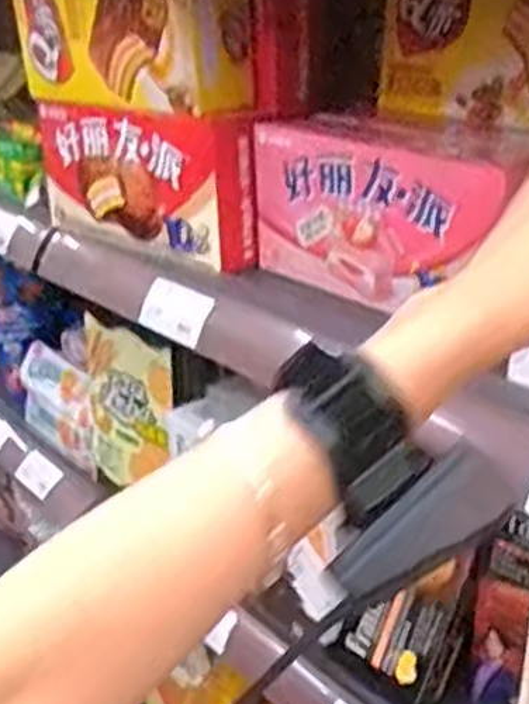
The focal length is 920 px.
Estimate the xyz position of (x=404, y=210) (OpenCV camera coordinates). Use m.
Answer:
(0.088, -0.089, 0.586)

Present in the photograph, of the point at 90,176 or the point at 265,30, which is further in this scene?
the point at 90,176

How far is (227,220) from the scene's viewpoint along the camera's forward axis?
70.7cm

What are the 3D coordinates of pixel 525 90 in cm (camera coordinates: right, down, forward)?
(17.4, -17.3, 62.2)

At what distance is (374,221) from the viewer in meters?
0.610

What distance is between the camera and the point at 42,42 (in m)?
0.785

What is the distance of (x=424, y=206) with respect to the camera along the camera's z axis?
57.5 centimetres

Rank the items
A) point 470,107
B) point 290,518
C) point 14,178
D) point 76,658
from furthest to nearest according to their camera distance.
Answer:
1. point 14,178
2. point 470,107
3. point 290,518
4. point 76,658

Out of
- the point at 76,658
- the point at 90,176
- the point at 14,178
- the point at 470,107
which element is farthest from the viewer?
the point at 14,178

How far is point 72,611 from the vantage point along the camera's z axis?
28.5 cm

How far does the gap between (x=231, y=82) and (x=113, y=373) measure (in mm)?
328

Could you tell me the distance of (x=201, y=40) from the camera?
0.672 metres

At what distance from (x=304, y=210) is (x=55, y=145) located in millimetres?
270

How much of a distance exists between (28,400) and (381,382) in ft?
2.811

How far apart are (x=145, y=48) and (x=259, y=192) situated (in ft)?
0.440

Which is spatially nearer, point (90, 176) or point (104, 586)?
point (104, 586)

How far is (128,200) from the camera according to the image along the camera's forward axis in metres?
0.771

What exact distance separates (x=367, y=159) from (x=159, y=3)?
196 millimetres

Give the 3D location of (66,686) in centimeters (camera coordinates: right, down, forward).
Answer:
(-6.2, 10.4, 28.1)

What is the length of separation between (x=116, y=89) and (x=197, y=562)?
518 millimetres

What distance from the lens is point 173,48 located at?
0.676m

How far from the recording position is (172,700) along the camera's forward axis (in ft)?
3.193
